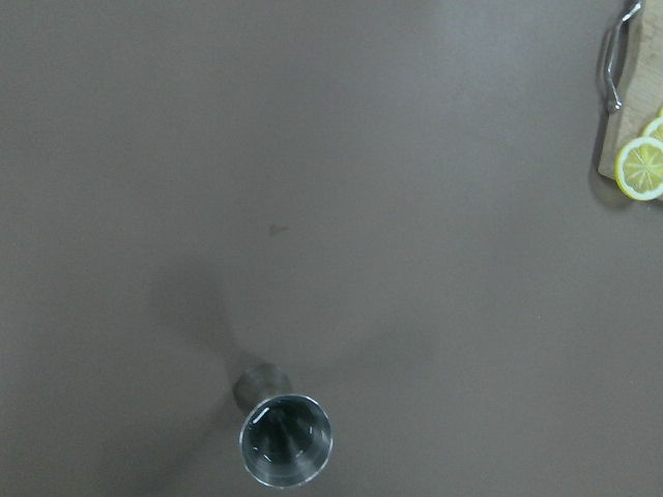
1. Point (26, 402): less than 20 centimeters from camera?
No.
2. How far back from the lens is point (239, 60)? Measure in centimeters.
It's 36.8 centimeters away.
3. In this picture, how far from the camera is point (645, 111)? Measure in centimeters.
Point (645, 111) sits about 44.4 centimeters away.
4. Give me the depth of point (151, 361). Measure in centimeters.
33.8 centimeters.
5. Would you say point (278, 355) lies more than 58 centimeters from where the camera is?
No.
